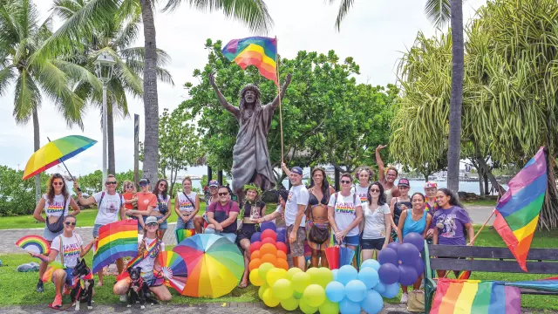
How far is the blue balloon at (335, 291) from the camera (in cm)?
496.9
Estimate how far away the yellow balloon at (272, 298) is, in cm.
544.9
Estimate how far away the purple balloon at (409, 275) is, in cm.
516.4
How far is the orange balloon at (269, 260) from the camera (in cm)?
590.2
